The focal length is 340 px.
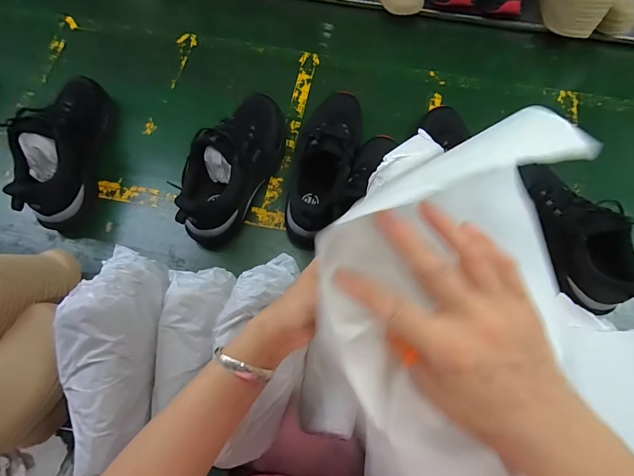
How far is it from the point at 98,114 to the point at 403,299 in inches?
29.41

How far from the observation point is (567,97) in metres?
0.782

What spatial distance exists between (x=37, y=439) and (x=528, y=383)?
0.645 meters

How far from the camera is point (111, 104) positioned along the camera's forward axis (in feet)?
2.365

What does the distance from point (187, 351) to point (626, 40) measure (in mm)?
1198

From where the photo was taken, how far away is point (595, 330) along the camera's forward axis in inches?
21.05

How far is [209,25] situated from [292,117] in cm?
40.5

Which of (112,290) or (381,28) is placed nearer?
(112,290)

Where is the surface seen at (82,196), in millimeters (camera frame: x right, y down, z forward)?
(-438, -78, 640)

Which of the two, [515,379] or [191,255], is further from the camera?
[191,255]

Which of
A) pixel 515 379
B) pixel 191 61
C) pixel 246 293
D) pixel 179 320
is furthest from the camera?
pixel 191 61

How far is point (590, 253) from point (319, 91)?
606 mm

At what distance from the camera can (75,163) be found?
0.623 meters

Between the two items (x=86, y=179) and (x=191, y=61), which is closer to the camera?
(x=86, y=179)

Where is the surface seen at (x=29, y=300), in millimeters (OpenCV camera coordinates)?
(-419, 91, 497)

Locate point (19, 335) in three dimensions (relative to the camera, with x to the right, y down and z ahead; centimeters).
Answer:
(-41.6, 13.7, 47.7)

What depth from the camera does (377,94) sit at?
2.571 ft

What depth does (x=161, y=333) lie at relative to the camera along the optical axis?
0.470 meters

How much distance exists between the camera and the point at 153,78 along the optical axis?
2.511 feet

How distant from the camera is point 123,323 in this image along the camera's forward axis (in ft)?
1.360

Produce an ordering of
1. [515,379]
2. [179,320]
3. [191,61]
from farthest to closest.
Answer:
[191,61] > [179,320] > [515,379]

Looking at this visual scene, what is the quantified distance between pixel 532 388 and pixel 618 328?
57.1 centimetres

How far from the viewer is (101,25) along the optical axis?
83.6cm
